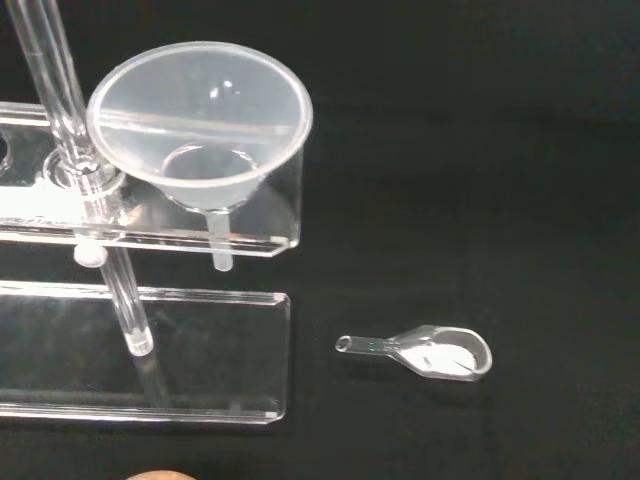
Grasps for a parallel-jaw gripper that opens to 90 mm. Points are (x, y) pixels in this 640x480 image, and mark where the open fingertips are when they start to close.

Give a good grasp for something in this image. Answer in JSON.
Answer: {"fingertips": [[428, 380], [434, 323]]}

